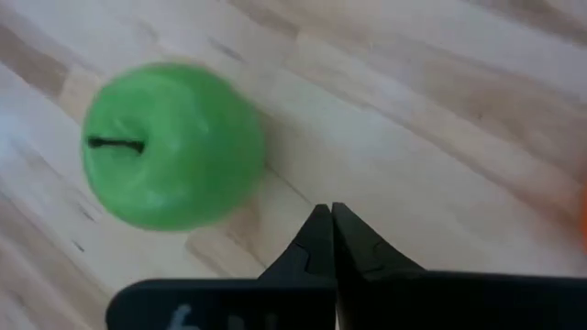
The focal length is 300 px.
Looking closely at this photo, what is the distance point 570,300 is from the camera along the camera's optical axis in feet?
0.114

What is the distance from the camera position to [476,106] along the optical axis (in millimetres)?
137

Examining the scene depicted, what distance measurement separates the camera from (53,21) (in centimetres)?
22.6

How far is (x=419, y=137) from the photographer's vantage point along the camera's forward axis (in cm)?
14.6

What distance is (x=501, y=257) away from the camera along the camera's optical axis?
137mm

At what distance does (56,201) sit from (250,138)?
206 millimetres

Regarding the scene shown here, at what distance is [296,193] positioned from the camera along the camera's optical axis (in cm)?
16.8

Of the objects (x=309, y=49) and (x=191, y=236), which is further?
(x=191, y=236)

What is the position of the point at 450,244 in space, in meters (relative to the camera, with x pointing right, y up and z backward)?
(0.075, -0.038, -0.143)

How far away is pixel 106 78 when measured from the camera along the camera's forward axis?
0.210 meters

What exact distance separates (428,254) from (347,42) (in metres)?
0.116

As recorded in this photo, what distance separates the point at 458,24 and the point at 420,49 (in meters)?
0.019

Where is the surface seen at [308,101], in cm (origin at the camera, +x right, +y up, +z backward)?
(0.6, 3.6, -16.3)

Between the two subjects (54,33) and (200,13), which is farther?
(54,33)

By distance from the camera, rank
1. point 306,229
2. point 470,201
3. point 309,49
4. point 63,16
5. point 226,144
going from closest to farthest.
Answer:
point 306,229, point 226,144, point 470,201, point 309,49, point 63,16

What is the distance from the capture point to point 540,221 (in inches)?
5.16

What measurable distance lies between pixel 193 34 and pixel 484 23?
160mm

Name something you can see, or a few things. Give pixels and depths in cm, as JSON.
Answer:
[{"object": "apple", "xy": [172, 145], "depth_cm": 11.3}]
